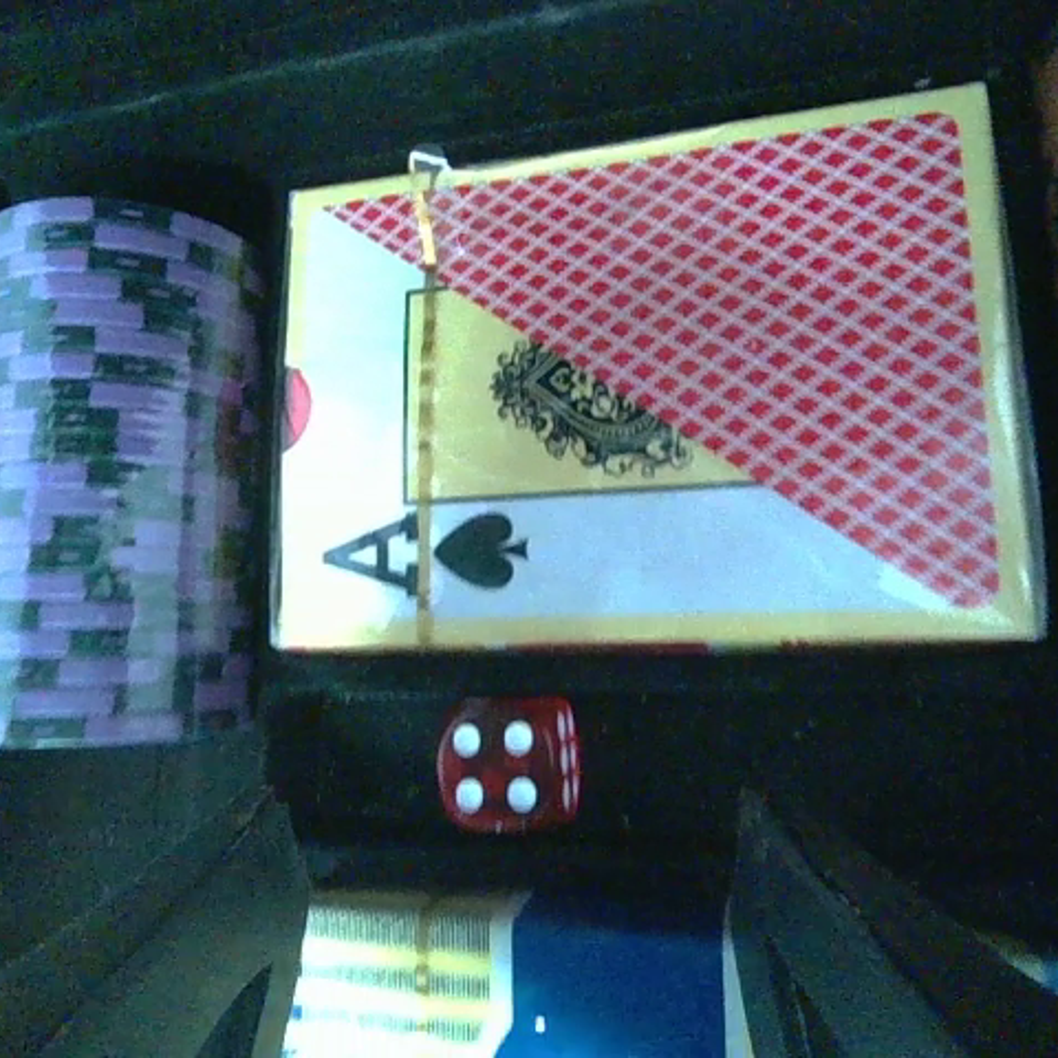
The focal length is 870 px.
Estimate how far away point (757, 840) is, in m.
0.086
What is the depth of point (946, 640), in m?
0.094
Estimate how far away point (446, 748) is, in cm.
11.1
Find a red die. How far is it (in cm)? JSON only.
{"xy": [508, 754], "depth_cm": 10.9}
